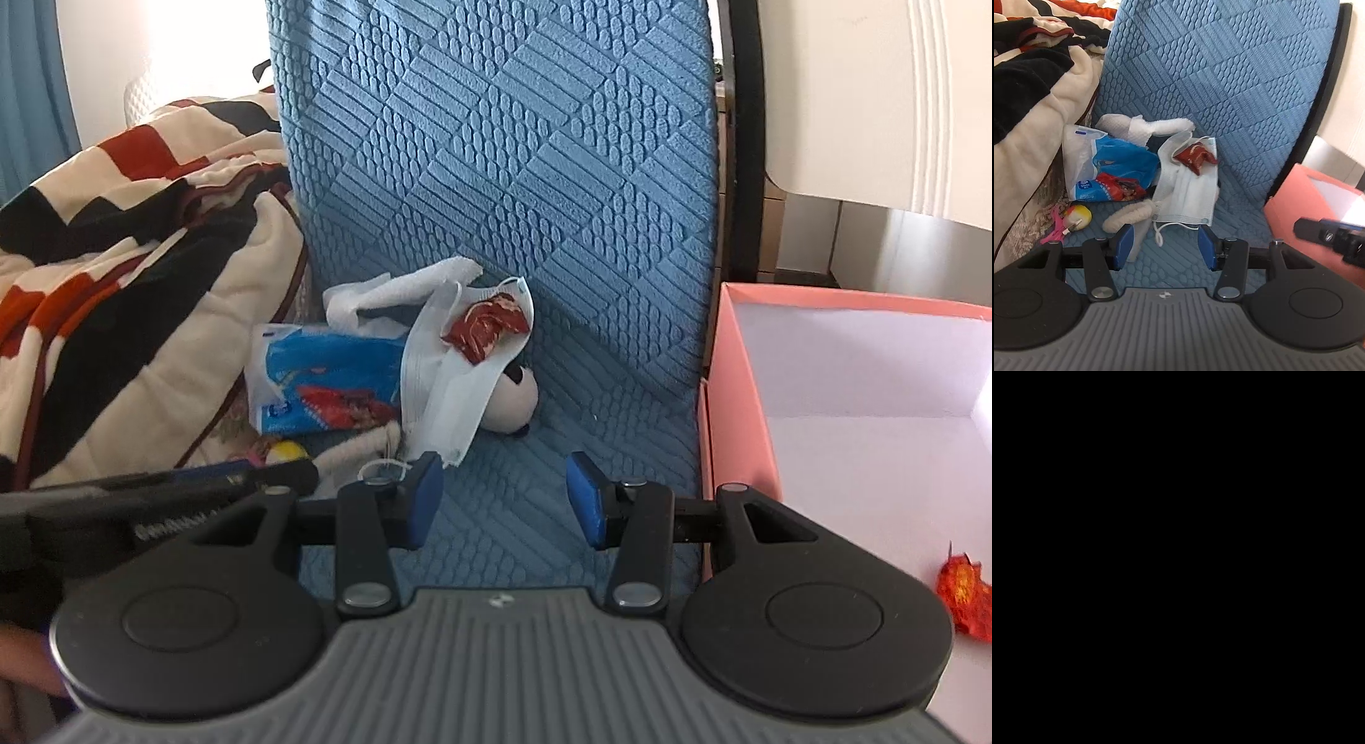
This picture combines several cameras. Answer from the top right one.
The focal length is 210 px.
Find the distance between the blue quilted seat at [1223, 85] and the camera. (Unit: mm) Approximately 300 mm.
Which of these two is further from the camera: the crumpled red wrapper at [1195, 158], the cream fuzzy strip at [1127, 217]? The crumpled red wrapper lies farther out.
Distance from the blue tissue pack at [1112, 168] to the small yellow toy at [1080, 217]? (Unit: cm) The distance is about 7.4 cm.
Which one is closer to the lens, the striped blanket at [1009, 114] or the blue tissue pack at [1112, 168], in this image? The striped blanket, by the look of it.
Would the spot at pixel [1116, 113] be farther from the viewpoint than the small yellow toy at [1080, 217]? yep
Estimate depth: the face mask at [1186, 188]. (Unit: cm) That's 29.7 cm.
